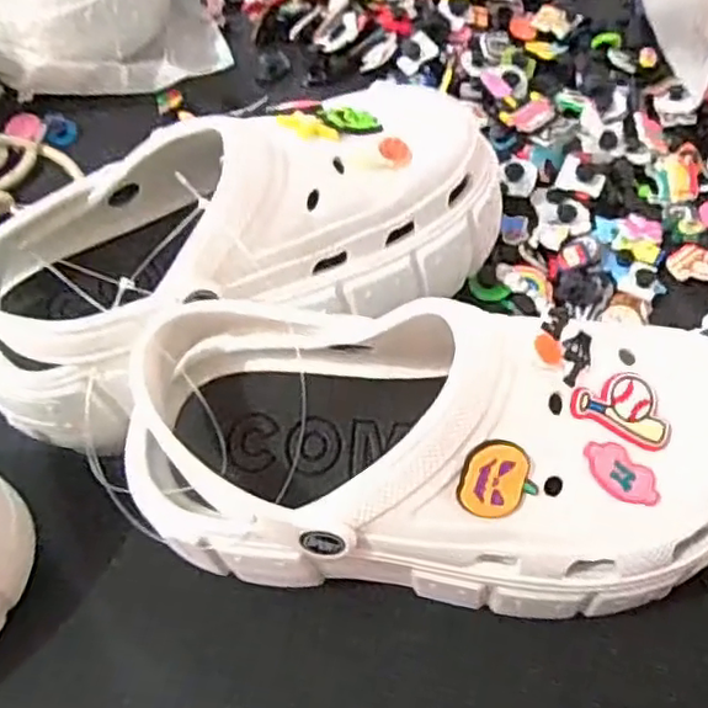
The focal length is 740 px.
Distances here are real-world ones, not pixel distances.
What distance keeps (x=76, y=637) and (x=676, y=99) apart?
452 mm

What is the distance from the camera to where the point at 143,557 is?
0.34 m

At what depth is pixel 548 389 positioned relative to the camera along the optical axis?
243 millimetres

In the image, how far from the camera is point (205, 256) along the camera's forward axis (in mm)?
308

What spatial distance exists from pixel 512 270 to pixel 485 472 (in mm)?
189

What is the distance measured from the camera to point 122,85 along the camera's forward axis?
499 mm

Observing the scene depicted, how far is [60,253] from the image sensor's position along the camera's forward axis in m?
0.36

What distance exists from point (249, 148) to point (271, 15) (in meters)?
0.29

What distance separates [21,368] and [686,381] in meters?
0.26

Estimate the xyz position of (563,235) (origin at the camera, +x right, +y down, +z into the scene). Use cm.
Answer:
(12.0, -6.3, 41.5)

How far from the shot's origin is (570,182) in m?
0.43

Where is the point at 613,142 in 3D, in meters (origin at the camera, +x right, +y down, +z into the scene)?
(0.160, -0.124, 0.449)

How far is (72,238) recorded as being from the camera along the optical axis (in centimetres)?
36.3

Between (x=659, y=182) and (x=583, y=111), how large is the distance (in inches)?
2.55

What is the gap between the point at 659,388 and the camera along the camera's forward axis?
0.25 meters

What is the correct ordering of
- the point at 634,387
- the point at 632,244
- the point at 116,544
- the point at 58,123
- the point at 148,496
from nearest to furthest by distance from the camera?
the point at 634,387 < the point at 148,496 < the point at 116,544 < the point at 632,244 < the point at 58,123

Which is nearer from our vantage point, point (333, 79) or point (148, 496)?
point (148, 496)

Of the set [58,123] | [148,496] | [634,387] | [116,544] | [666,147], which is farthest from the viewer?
[58,123]

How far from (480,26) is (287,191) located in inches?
10.90

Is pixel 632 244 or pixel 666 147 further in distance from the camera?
pixel 666 147

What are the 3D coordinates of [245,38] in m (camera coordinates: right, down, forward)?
(-0.065, -0.203, 0.536)

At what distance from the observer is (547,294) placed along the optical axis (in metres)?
0.39

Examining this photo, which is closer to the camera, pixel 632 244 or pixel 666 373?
pixel 666 373
